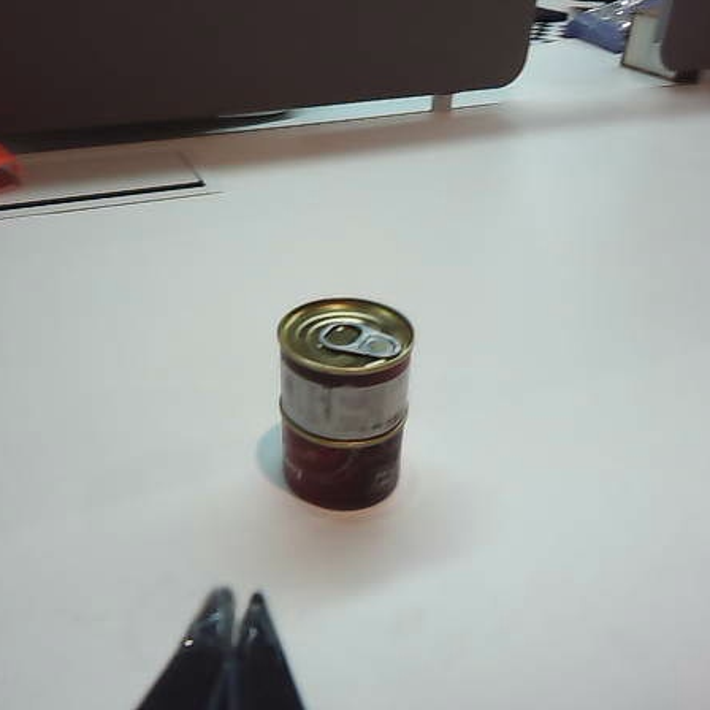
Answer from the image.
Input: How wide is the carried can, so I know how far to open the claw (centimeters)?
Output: 5.0
